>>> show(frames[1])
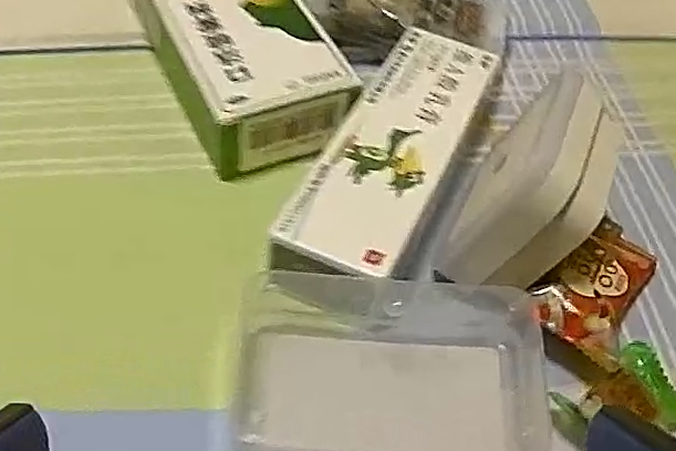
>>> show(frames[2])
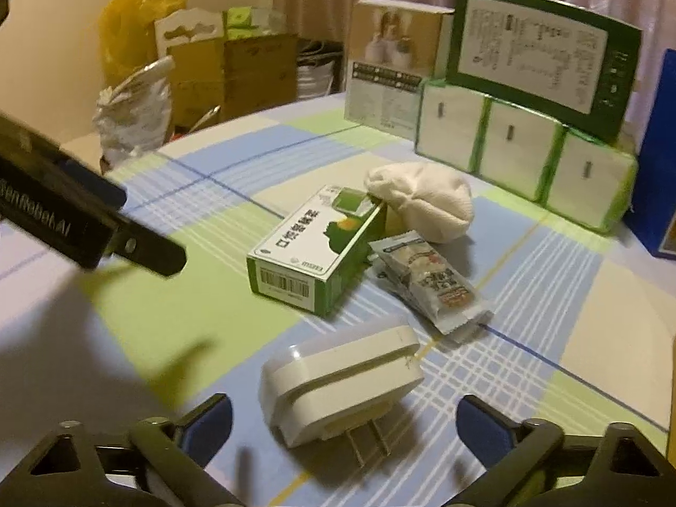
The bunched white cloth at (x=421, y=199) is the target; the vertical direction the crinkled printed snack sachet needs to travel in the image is up.
